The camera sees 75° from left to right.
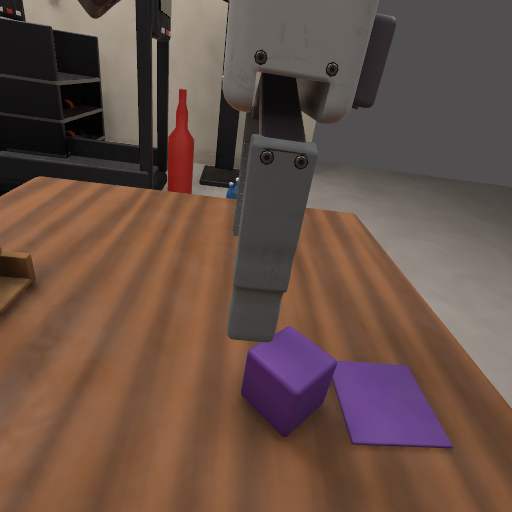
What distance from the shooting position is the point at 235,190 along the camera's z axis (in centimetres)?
249.3

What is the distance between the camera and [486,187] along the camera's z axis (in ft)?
16.492

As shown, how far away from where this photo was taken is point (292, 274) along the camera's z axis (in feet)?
1.457

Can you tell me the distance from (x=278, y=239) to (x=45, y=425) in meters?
0.215

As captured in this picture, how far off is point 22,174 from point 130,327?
2.397 metres

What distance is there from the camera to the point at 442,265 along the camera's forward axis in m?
2.418

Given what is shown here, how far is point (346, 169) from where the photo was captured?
4.755 m

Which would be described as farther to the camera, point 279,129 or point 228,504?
point 228,504

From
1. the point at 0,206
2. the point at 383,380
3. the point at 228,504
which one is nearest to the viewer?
the point at 228,504

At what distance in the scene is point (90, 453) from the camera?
21.4 cm

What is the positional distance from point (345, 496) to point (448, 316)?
6.342 feet

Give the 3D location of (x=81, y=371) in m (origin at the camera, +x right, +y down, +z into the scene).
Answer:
(-0.139, 0.092, 0.267)

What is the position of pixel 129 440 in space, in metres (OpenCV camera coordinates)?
(-0.085, 0.124, 0.225)

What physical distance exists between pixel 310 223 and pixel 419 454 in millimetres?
420

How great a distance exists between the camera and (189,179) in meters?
2.422

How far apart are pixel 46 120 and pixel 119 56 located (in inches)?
53.13

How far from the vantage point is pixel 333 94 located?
0.115 meters

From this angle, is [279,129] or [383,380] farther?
[383,380]

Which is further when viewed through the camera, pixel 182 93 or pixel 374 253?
pixel 182 93

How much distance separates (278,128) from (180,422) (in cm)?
21.3

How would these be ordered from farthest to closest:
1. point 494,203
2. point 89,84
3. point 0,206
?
point 494,203
point 89,84
point 0,206

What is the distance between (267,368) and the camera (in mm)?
233

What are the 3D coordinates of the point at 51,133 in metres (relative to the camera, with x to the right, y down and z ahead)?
(-1.557, -0.933, 2.552)
